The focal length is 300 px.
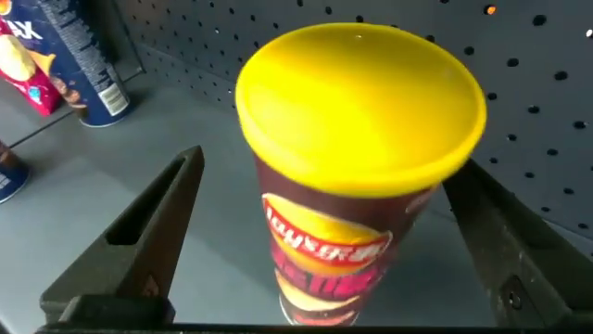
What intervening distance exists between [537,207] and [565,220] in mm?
19

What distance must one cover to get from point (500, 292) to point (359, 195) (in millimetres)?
59

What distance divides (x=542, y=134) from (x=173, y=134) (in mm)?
356

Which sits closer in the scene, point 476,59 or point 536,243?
point 536,243

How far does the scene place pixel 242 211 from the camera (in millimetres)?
302

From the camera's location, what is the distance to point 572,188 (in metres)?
0.214

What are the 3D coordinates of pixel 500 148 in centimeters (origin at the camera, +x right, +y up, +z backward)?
(15.0, 1.5, -22.5)

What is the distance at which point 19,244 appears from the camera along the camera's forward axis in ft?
0.902

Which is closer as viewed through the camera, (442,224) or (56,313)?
(56,313)

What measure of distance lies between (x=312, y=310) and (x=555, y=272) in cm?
8.8

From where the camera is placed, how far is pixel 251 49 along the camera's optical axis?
0.310m

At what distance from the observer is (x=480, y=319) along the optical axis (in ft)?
0.790

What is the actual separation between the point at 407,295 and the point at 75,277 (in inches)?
9.58

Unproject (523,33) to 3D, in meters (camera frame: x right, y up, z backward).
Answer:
(0.131, 0.078, -0.176)

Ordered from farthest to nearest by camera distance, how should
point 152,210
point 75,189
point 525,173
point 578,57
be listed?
point 75,189, point 525,173, point 578,57, point 152,210

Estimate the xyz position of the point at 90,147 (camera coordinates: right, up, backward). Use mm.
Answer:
(-241, 26, -352)

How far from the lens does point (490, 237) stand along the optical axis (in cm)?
9.0

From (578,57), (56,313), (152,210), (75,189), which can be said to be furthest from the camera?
(75,189)

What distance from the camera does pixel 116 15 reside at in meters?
0.405

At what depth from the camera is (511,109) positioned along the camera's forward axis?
0.204 metres

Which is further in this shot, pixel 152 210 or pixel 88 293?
pixel 152 210

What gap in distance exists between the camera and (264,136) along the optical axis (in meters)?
0.065

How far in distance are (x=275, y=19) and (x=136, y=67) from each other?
0.285 meters
